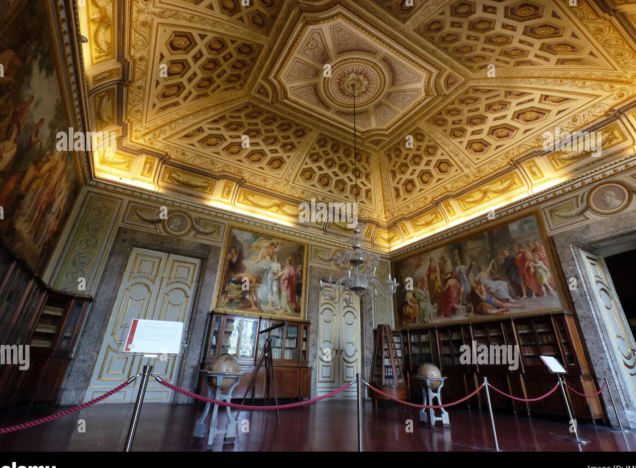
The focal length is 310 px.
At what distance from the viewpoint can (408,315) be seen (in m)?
11.2

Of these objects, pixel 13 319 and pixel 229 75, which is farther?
pixel 229 75

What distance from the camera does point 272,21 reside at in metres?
6.92

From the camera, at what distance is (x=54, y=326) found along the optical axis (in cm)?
696

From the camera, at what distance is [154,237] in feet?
28.9

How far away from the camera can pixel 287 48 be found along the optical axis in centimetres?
747

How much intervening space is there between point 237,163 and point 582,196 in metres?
9.70

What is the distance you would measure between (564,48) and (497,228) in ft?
15.3

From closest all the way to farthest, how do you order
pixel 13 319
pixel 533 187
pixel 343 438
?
pixel 343 438, pixel 13 319, pixel 533 187

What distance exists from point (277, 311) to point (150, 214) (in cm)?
466

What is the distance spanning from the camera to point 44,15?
412cm

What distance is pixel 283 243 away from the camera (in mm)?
10660

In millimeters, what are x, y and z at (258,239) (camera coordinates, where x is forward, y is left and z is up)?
(10289, 1949, -203)

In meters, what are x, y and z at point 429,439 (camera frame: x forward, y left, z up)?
(4.40, -1.63, -2.99)

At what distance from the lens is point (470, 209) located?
10321mm

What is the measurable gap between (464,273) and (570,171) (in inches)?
155

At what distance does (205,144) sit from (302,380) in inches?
298

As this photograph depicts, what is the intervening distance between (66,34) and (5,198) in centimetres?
255

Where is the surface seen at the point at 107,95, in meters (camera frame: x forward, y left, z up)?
(6.86, 4.52, 2.96)

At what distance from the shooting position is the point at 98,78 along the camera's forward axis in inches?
247

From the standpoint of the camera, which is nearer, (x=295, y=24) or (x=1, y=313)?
(x=1, y=313)
